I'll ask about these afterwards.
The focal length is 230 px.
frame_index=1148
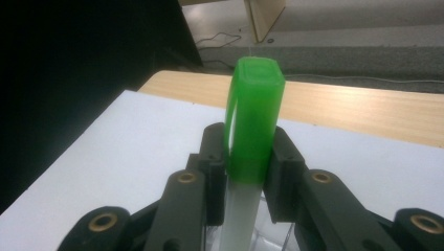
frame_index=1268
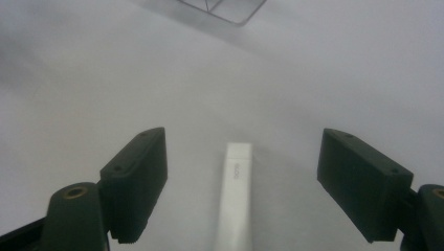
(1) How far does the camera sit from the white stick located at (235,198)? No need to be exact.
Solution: 141 millimetres
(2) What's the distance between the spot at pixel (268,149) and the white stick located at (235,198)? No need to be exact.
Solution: 52 millimetres
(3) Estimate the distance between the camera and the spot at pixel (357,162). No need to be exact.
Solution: 73 millimetres
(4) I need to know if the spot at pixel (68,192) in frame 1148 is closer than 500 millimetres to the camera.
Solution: Yep
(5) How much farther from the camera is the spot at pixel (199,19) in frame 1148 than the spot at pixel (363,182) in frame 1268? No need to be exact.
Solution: 2342 millimetres
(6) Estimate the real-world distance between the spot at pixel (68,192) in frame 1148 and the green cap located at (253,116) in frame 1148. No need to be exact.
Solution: 374 millimetres
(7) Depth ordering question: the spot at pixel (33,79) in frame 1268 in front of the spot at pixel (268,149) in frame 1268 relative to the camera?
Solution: Nope
